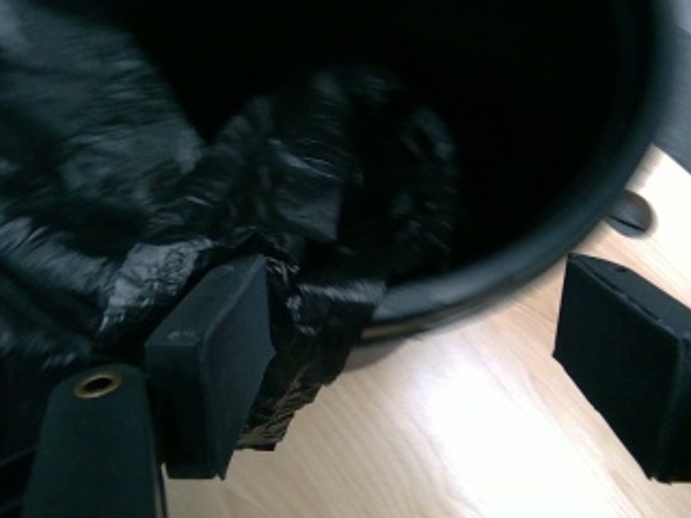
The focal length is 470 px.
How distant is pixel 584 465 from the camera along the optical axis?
34.4 centimetres

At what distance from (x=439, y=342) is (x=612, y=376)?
300mm

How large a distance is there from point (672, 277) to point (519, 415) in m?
0.194

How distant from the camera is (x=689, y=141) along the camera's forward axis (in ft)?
4.004

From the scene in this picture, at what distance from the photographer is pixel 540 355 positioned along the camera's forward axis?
1.226 feet

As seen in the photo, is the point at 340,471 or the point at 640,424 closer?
the point at 640,424

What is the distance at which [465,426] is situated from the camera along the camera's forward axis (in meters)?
0.353

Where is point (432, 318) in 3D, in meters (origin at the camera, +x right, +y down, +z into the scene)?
(0.025, 0.017, 0.131)

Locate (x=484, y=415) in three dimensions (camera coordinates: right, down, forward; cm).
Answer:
(10.8, 12.1, 35.6)

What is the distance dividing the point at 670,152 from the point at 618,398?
1432 millimetres

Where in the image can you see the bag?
(119,203)

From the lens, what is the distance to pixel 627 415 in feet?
0.255

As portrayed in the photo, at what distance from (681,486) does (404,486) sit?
0.211 meters

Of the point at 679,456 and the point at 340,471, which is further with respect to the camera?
the point at 340,471

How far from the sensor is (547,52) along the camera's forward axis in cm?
20.6

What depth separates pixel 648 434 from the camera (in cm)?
7.2

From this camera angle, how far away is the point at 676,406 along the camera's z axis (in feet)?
0.221

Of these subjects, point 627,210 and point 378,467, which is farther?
point 627,210
